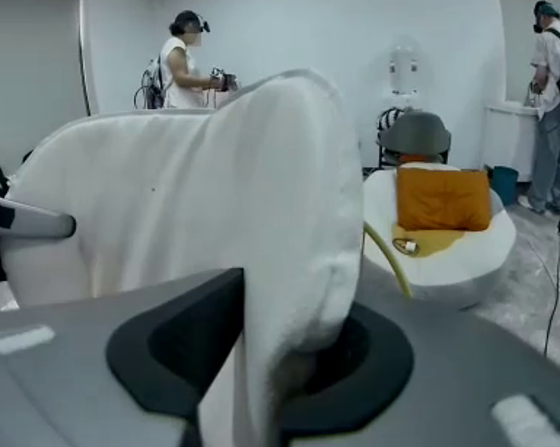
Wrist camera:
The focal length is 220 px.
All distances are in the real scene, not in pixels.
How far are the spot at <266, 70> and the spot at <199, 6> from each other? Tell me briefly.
About 1.26 m.
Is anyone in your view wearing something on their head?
Yes, the person at the upper left is wearing dark headgear.
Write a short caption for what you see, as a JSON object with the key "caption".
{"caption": "A gripper holds up a piece of white fabric in a bright room with people working in the background."}
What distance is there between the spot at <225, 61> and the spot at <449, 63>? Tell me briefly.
They're about 2.43 m apart.
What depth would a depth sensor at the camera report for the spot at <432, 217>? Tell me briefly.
I'd estimate 1.08 m.
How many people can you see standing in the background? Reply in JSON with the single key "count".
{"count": 2}
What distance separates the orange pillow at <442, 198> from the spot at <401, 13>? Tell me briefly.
It's about 1.80 m.
